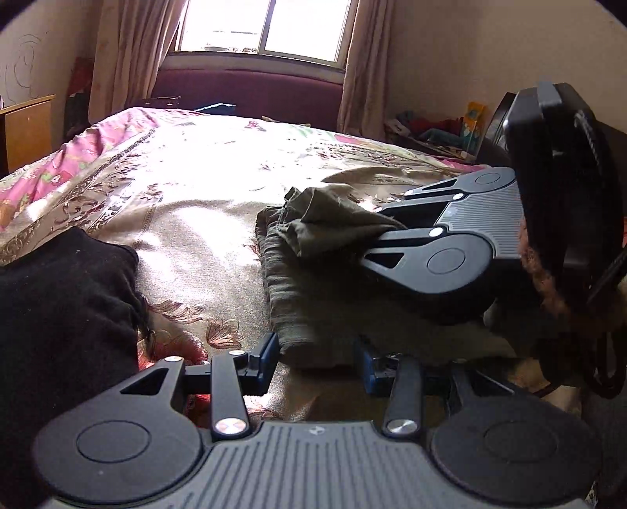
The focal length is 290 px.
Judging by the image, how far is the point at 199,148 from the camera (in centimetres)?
55.1

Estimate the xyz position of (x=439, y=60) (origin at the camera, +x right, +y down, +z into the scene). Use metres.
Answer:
(0.991, -1.668, 1.699)

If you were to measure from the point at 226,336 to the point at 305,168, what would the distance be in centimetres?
43.9

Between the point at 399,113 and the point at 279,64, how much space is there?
103.1 cm

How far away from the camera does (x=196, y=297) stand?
0.662 ft

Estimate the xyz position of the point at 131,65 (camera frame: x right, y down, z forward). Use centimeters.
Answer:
(-127.5, -143.6, 134.9)

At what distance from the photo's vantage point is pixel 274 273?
0.186m

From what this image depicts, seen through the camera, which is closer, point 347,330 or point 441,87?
point 347,330

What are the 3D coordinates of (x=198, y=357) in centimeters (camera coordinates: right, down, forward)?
(-7.0, 5.2, 16.3)

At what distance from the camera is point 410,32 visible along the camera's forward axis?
165.8cm

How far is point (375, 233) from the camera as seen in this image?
16.3 cm

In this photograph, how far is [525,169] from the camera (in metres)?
0.068

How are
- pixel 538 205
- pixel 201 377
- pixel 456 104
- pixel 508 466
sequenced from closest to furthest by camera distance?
pixel 508 466 → pixel 538 205 → pixel 201 377 → pixel 456 104

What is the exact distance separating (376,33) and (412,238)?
94.13 inches

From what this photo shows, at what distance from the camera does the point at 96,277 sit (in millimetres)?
148

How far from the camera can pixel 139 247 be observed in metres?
0.229

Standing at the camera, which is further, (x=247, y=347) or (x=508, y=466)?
(x=247, y=347)

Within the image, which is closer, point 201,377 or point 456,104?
point 201,377

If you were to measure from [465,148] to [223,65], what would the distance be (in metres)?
1.863

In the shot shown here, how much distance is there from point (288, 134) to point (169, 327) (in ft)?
2.799

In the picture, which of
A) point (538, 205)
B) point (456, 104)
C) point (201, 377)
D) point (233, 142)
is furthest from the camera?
point (456, 104)

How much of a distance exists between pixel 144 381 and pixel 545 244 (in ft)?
0.447

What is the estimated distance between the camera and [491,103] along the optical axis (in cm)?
147.4
